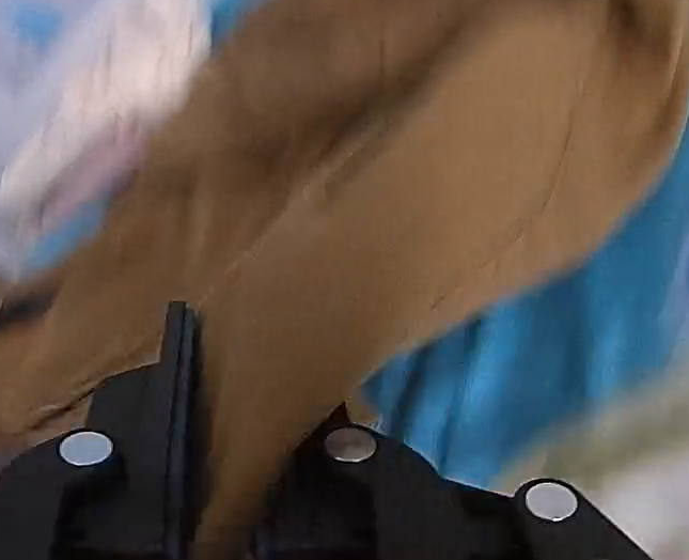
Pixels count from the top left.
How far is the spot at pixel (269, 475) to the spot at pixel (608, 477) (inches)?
approx. 5 inches
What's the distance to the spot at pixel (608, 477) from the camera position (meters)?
approx. 0.17 meters
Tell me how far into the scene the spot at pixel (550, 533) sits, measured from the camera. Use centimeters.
approx. 8 centimeters
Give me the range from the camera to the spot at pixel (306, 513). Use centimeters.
approx. 8 centimeters
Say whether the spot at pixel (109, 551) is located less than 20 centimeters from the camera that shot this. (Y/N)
Y
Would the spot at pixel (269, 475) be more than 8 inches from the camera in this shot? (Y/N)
N
